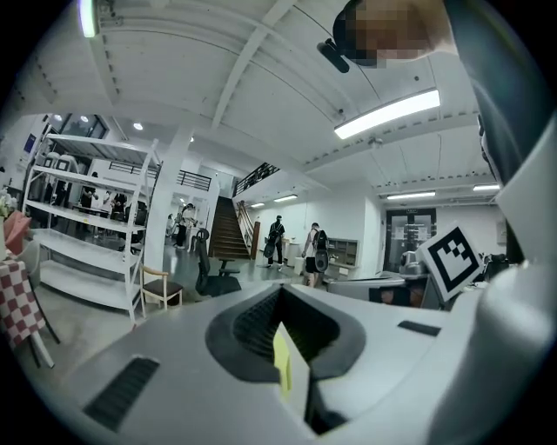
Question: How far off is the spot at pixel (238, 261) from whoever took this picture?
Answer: about 345 cm

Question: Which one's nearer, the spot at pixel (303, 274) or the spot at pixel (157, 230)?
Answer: the spot at pixel (157, 230)

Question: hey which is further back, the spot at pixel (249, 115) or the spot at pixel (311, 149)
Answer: the spot at pixel (311, 149)

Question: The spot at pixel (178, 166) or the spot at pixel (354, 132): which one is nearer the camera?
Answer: the spot at pixel (354, 132)

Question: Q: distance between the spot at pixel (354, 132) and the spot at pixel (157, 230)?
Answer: about 266 cm

